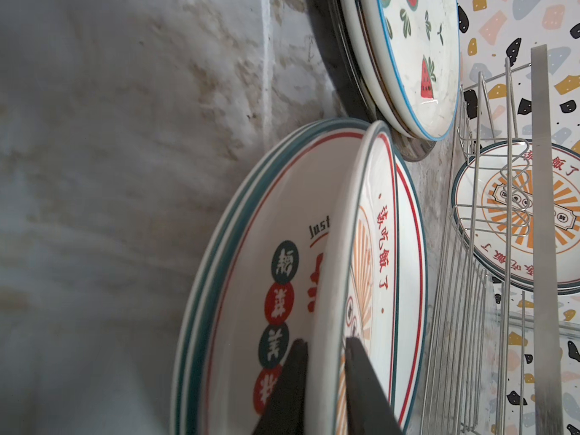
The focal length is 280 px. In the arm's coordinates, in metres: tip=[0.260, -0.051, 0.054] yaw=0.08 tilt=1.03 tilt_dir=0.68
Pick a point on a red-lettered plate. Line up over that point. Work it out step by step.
Red-lettered plate: pixel (277, 293)
Spot straight below the gripper: (254, 333)
Gap right in the image ≈ 0.013 m
Gap up in the image ≈ 0.012 m
Image right, in the arm's axes = (cos(yaw), sin(yaw)) = (cos(0.08), sin(0.08)) = (0.997, 0.080)
Image up, in the arm's axes = (-sin(yaw), cos(yaw)) = (-0.080, 0.997)
Move = gap right × image right + gap up × image up = 0.013 × (0.997, 0.080) + 0.012 × (-0.080, 0.997) = (0.012, 0.013) m
Target = tip + move = (0.260, -0.051) + (0.012, 0.013) = (0.272, -0.038) m
Distance to move = √(0.012² + 0.013²) = 0.018 m
Lined up already (within 0.02 m)? 0.018 < 0.02, so yes
